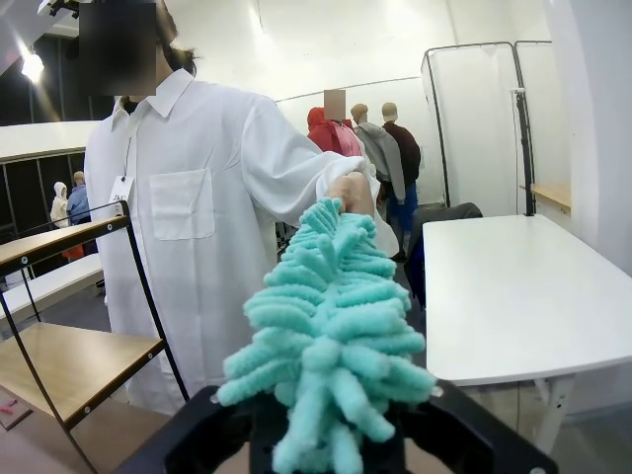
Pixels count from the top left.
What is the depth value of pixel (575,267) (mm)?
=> 816
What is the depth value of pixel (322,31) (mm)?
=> 5045
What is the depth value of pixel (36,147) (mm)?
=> 4989
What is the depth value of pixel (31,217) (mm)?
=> 5375
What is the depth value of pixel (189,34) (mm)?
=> 5318
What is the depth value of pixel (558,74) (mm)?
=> 1141
